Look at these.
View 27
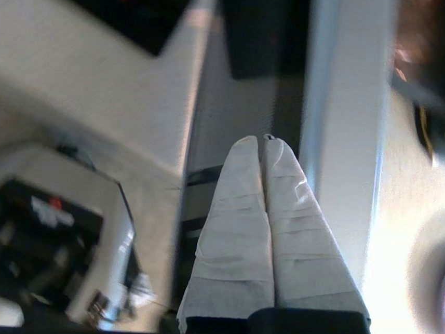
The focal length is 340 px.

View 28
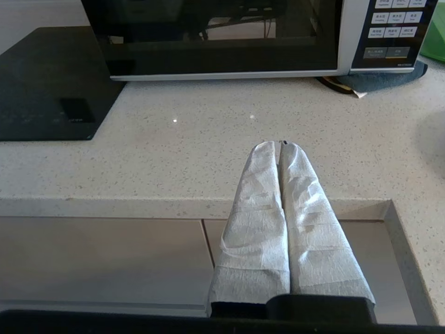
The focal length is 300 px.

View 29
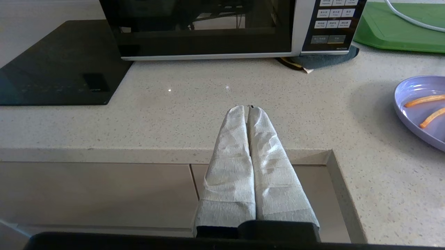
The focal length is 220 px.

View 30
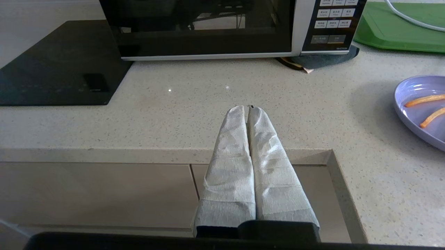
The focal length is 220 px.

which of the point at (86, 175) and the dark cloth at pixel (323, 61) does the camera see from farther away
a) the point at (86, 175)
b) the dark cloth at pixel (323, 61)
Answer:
b)
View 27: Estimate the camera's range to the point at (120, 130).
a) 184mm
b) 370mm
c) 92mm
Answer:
b)
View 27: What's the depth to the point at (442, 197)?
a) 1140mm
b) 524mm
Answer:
b)
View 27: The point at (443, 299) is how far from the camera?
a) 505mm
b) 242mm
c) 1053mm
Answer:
a)
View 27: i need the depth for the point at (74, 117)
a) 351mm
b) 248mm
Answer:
a)
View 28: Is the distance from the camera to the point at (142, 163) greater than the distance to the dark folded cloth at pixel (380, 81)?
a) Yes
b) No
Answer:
b)
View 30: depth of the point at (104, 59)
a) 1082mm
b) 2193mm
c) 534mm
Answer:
c)
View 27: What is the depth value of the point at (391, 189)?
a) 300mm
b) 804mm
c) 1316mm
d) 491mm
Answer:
d)
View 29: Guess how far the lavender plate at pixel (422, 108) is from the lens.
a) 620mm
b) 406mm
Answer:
b)
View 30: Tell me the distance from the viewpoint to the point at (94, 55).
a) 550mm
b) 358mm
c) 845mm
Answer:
a)
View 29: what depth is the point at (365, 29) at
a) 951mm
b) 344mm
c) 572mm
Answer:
c)
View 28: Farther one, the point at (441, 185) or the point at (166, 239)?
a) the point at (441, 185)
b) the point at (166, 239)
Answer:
b)
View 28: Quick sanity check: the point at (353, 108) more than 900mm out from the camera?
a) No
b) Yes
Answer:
a)
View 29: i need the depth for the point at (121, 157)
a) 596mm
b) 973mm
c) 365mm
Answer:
c)
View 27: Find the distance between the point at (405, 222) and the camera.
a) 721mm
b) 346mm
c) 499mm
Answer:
c)
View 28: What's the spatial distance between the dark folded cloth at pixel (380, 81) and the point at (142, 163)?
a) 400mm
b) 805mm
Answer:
a)
